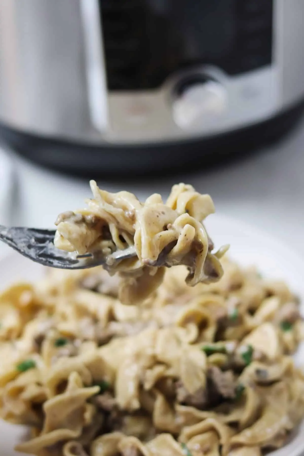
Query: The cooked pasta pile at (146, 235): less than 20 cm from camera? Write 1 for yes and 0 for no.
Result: 0
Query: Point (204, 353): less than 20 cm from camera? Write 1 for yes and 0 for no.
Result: 0
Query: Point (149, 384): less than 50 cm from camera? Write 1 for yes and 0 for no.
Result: 1
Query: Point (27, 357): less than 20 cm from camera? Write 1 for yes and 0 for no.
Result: 0
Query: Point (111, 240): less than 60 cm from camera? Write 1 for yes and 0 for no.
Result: 1
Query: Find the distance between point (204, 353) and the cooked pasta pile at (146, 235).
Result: approximately 11.5 cm
